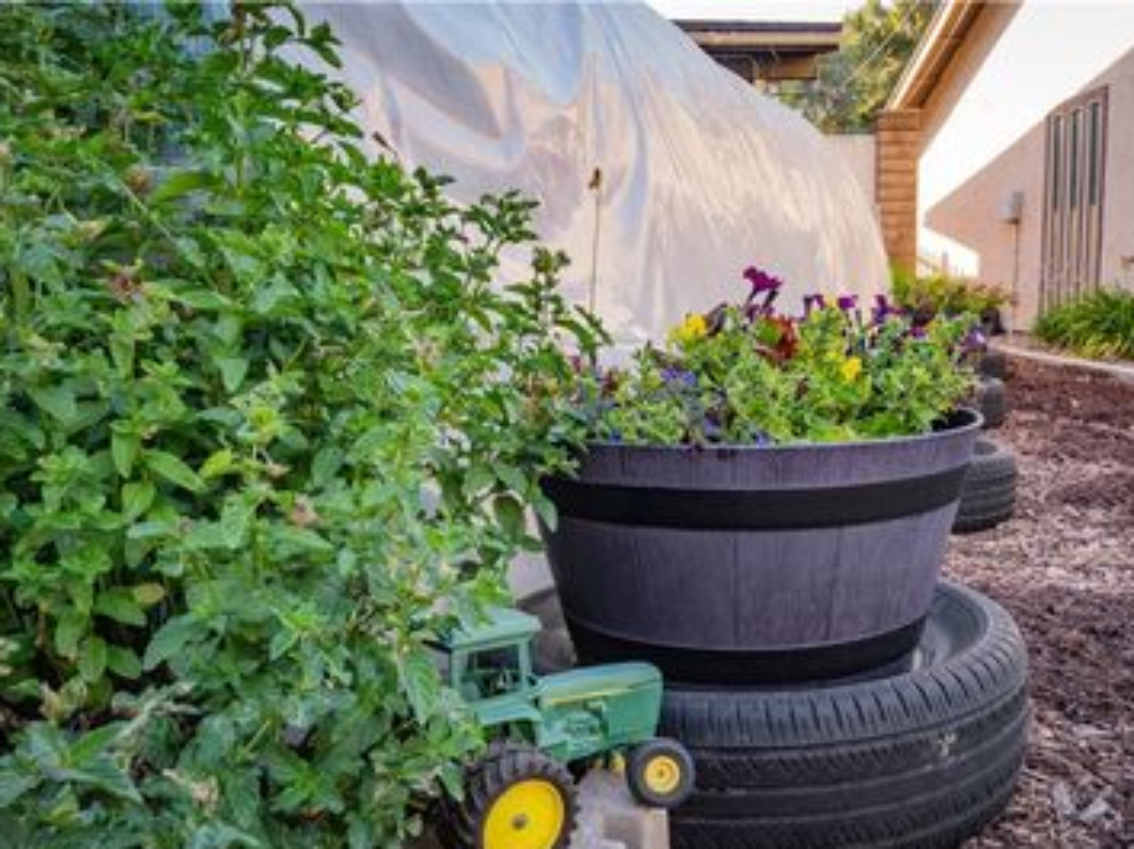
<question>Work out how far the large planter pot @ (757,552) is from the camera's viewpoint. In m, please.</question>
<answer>Approx. 1.815 m.</answer>
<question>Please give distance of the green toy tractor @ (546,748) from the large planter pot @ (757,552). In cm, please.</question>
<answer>Approx. 34.6 cm.</answer>
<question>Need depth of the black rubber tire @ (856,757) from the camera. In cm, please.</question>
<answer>Approx. 179.3 cm.</answer>
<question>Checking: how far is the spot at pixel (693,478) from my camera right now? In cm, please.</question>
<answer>Approx. 180.6 cm.</answer>
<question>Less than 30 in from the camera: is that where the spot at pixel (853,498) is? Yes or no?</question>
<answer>No.</answer>
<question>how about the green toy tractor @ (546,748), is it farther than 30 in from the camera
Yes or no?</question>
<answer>Yes.</answer>
